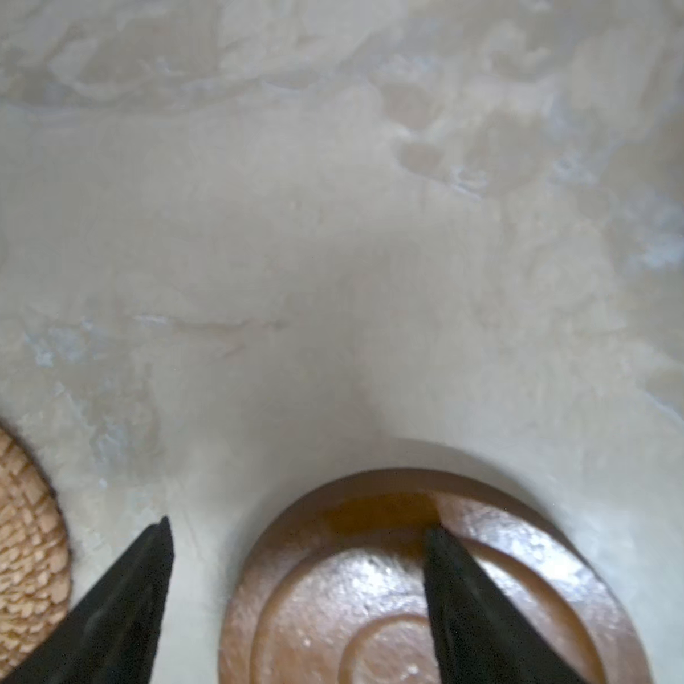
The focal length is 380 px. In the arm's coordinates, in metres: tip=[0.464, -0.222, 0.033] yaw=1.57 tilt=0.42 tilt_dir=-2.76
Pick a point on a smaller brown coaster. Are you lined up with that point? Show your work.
Smaller brown coaster: at (326, 614)
Going straight down, the gripper lands at: (296, 533)
Error right in the picture ~ 0.008 m
Error up in the picture ~ -0.019 m
Picture right, in the arm's axes = (cos(yaw), sin(yaw)) = (cos(1.57), sin(1.57)) = (0.001, 1.000)
Picture up, in the arm's axes = (-sin(yaw), cos(yaw)) = (-1.000, 0.001)
Move = error right * picture right + error up * picture up = 0.008 * (0.001, 1.000) + (-0.019) * (-1.000, 0.001) = (0.019, 0.008) m
New position = tip + move = (0.464, -0.222) + (0.019, 0.008) = (0.483, -0.214) m
Distance to move = sqrt(0.019**2 + 0.008**2) = 0.021 m
Lined up (within 0.02 m)? 0.021 >= 0.02, so no
